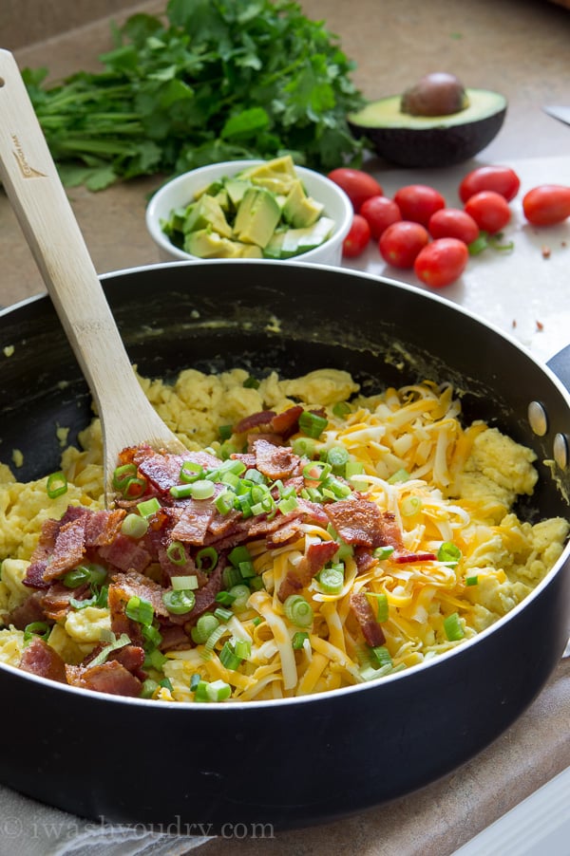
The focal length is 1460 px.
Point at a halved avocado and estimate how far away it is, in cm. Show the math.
Pixel: (429, 129)
Endpoints: (355, 135), (502, 123)
Apparent size = √((502 - 355)² + (135 - 123)²) = 147 px
Physical size ≈ 9.0 cm
Distance from the camera = focal length × physical size / apparent size = 1460 × 9.0 / 147 = 89.4 cm
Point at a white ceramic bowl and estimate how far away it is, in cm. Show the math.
Pixel: (230, 168)
Endpoints: (148, 204), (351, 214)
Apparent size = √((351 - 148)² + (214 - 204)²) = 203 px
Physical size ≈ 11.3 cm
Distance from the camera = focal length × physical size / apparent size = 1460 × 11.3 / 203 = 81.3 cm
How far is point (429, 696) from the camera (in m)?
0.534
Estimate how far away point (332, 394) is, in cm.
70.8
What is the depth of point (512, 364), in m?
0.654
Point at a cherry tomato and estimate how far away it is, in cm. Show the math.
Pixel: (490, 182)
Endpoints: (459, 185), (520, 179)
Apparent size = √((520 - 459)² + (185 - 179)²) = 61 px
Physical size ≈ 3.7 cm
Distance from the camera = focal length × physical size / apparent size = 1460 × 3.7 / 61 = 88.6 cm
